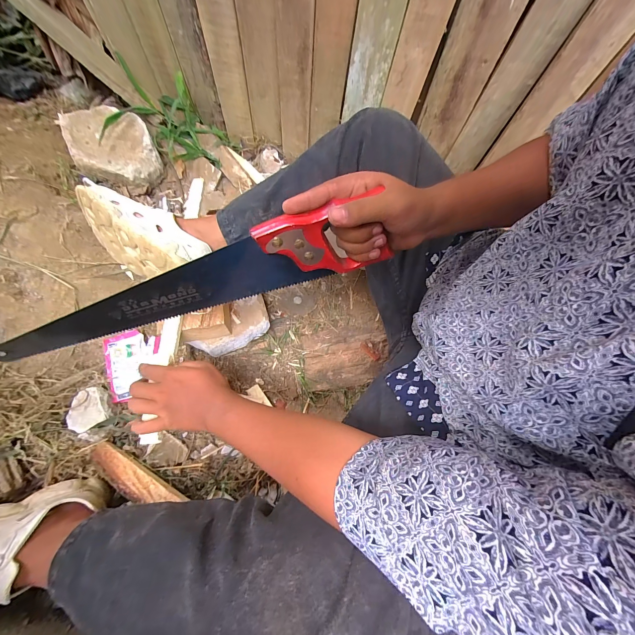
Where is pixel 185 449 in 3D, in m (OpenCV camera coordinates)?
(-0.253, 0.253, 0.541)

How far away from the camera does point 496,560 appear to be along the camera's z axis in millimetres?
149

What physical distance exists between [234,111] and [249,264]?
68.9cm

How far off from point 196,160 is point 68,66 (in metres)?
0.37

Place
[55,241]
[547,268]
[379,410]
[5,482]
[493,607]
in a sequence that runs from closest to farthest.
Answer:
1. [493,607]
2. [547,268]
3. [379,410]
4. [5,482]
5. [55,241]

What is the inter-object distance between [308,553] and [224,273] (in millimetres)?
279

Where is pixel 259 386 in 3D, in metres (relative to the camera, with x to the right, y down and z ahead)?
(-0.125, 0.148, 0.608)

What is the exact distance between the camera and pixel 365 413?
361mm

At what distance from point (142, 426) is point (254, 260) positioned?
0.28 m

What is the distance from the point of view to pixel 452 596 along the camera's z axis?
167 mm

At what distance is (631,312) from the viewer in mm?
179

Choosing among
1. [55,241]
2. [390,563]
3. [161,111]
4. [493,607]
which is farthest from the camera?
[161,111]

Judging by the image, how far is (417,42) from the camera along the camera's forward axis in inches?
22.19

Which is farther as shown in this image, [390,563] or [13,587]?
[13,587]

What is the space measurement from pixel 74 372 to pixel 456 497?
0.71 meters

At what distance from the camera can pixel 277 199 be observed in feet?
1.56

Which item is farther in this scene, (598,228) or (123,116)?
(123,116)

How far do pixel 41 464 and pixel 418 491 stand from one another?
0.64 metres

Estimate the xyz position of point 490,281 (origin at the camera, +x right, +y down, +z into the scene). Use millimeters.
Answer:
(181, -37, 296)

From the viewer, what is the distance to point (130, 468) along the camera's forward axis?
0.49m

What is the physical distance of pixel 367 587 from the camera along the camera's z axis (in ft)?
0.74

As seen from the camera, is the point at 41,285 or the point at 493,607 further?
the point at 41,285

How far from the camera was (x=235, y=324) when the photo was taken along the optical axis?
56.6 cm
